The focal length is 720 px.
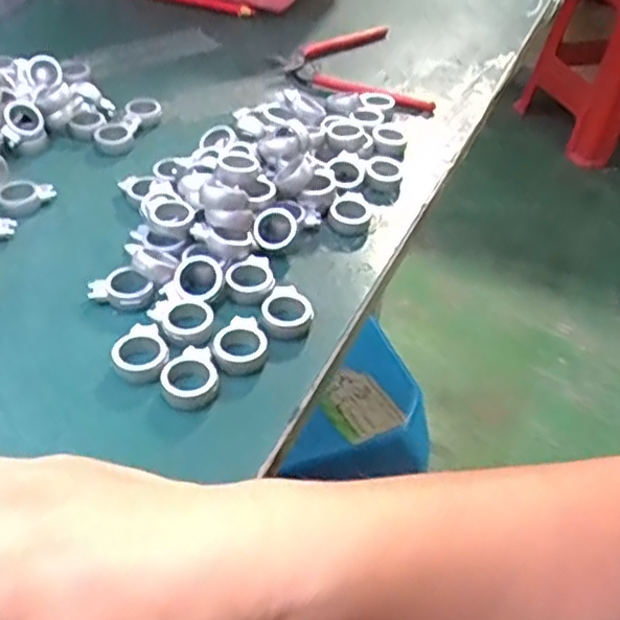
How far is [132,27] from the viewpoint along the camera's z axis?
0.624 metres

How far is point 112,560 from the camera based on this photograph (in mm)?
198

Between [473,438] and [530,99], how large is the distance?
39.75 inches

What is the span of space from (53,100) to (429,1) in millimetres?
414

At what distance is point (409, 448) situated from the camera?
0.645 m

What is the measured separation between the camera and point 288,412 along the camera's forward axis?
0.335m

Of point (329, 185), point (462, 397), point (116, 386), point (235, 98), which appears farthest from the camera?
point (462, 397)

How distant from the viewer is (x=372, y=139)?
48.8 cm

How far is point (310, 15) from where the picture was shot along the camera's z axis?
666mm

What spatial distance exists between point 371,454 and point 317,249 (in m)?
0.269

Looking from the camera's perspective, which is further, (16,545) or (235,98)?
(235,98)

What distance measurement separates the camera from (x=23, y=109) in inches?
18.64

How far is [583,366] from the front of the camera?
136.6cm

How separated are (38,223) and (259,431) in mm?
196

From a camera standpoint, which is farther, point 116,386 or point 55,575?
point 116,386

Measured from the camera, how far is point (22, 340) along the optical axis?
34.9 cm

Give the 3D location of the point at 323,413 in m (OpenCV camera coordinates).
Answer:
(0.012, 0.092, 0.639)

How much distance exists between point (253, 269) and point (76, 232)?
4.39 inches

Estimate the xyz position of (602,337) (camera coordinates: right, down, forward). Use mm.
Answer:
(581, 54, 1432)

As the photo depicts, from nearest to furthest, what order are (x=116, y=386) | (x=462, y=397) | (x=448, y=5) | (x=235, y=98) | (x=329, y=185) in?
(x=116, y=386) < (x=329, y=185) < (x=235, y=98) < (x=448, y=5) < (x=462, y=397)

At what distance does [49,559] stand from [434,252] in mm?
1350

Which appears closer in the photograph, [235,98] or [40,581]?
[40,581]

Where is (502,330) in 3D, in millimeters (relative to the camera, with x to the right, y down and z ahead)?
(370, 40, 1386)
